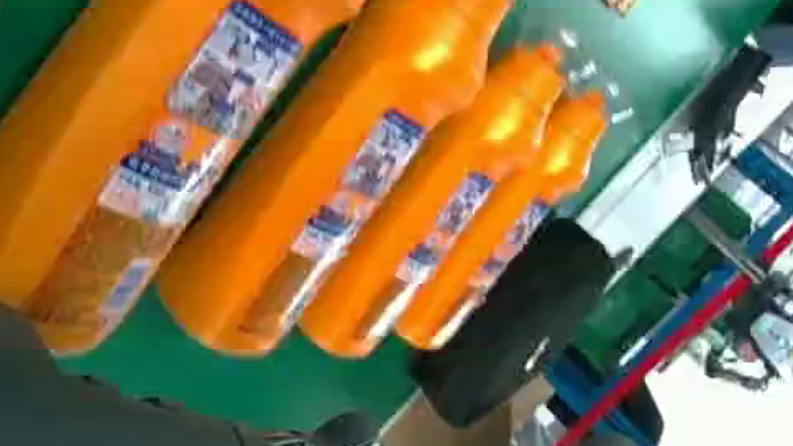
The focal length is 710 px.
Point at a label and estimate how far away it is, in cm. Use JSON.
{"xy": [386, 153], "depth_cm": 39.8}
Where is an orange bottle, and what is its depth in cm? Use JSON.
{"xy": [401, 76], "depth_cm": 37.3}
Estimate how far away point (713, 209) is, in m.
2.574
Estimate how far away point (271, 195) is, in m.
0.390
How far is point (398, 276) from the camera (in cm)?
52.6
